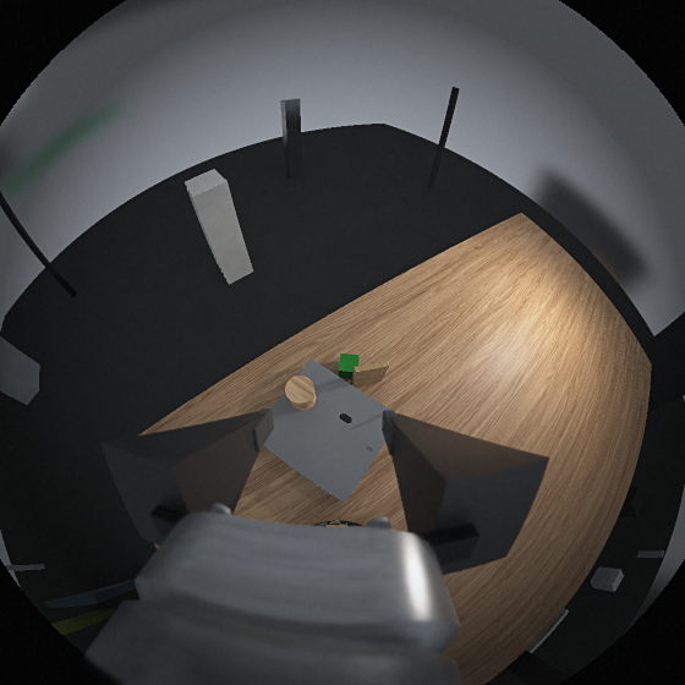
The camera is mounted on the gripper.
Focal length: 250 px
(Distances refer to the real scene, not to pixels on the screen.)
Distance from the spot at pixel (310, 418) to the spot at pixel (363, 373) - 13.4 cm
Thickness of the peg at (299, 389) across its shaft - 5.1 cm
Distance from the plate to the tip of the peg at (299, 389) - 5.6 cm
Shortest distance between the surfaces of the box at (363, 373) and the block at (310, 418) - 0.9 cm
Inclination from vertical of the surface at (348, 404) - 90°
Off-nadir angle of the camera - 28°
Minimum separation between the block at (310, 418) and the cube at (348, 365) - 1.1 cm
